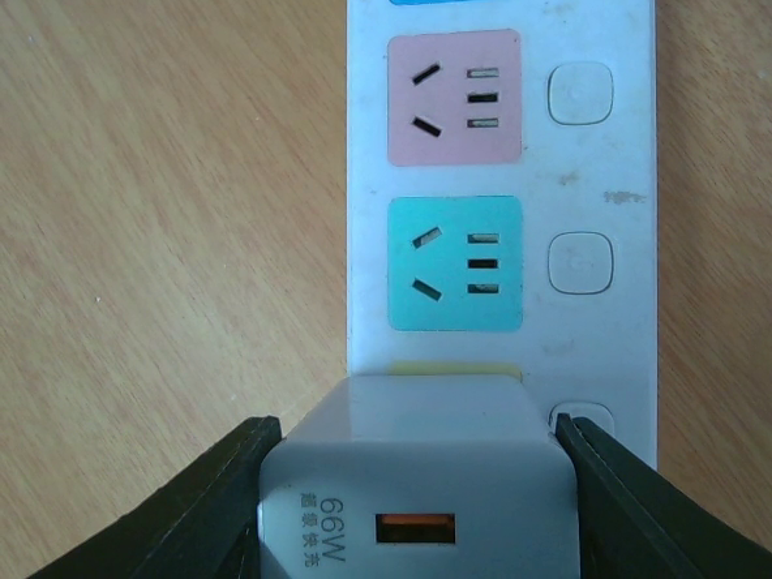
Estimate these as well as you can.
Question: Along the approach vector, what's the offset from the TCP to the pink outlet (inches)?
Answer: ~2.5 inches.

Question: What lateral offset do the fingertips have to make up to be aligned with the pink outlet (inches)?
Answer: Right 0.3 inches.

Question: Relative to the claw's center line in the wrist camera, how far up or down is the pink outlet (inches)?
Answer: Up 2.2 inches.

